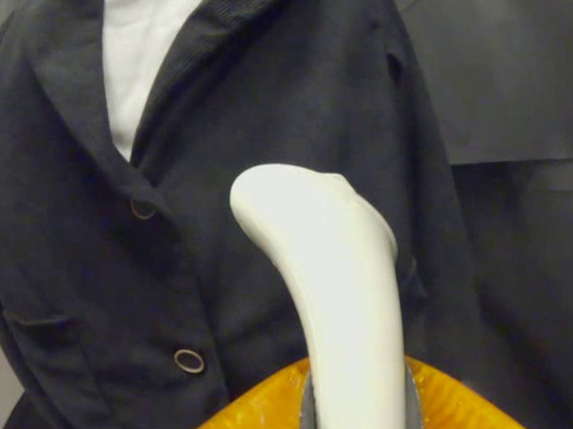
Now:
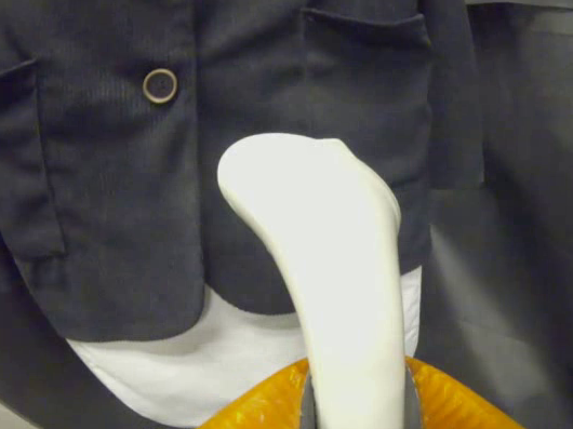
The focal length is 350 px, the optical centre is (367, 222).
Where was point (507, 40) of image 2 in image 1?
[507, 200]
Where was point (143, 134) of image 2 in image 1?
[181, 390]
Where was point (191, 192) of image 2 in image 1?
hidden
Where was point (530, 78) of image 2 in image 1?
[531, 236]
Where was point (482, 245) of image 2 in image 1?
[498, 384]
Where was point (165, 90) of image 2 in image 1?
[192, 361]
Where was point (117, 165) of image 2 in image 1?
[164, 408]
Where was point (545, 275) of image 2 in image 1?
[557, 407]
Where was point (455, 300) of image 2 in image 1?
hidden
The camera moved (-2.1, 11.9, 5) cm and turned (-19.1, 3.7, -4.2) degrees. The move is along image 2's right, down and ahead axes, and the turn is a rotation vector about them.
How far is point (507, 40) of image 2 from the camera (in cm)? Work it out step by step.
In image 1: (507, 200)
Lens distortion: too large to triangulate
Estimated depth: about 41.9 cm
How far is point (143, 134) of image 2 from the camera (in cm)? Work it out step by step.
In image 1: (181, 390)
Lens distortion: too large to triangulate
Estimated depth: about 17.0 cm
